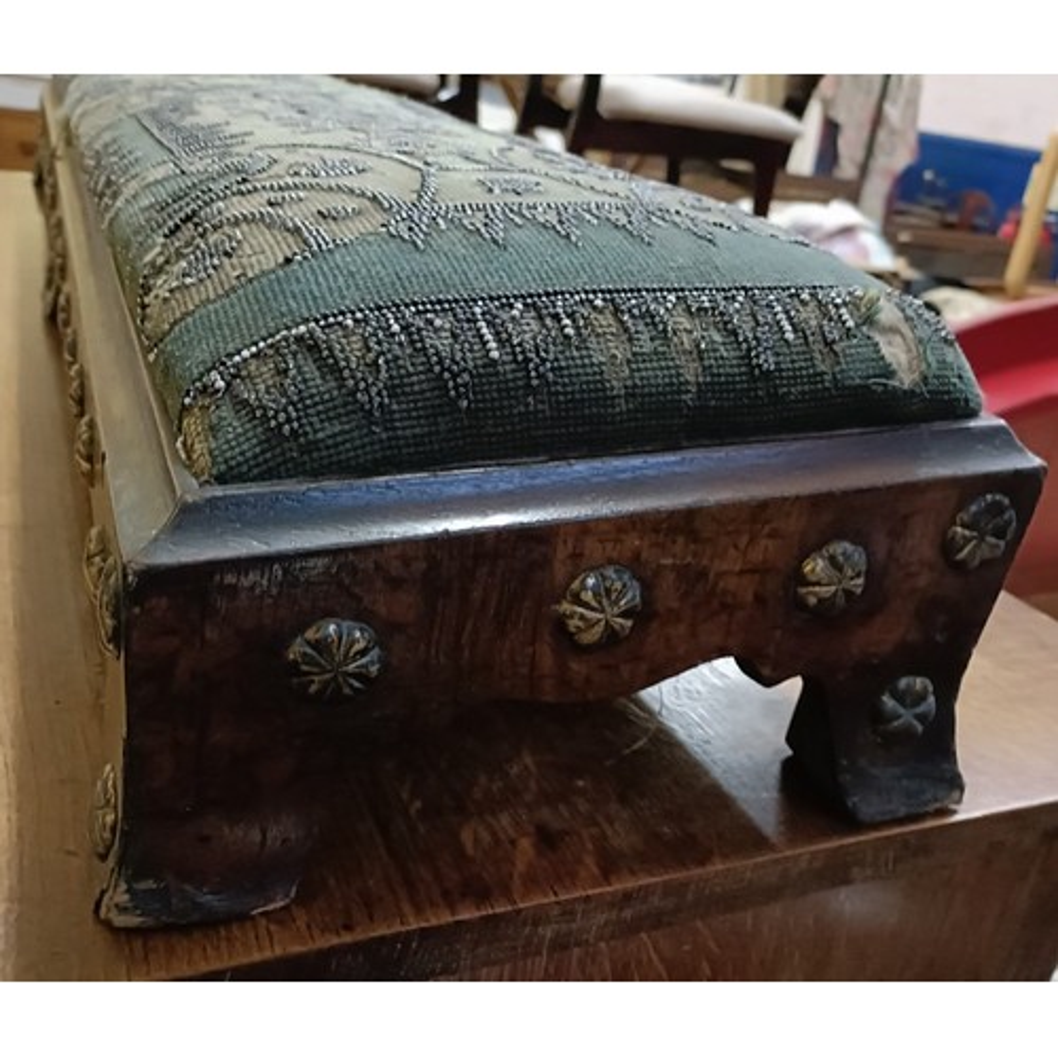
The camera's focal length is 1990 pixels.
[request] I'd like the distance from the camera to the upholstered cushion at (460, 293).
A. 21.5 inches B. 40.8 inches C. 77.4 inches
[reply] A.
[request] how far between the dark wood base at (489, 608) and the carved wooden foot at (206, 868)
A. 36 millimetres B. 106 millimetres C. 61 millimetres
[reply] B.
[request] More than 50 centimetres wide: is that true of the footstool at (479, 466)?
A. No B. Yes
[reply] A.
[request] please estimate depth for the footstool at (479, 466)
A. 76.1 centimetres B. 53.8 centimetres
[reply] B.
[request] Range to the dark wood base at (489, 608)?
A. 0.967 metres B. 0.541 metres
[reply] B.
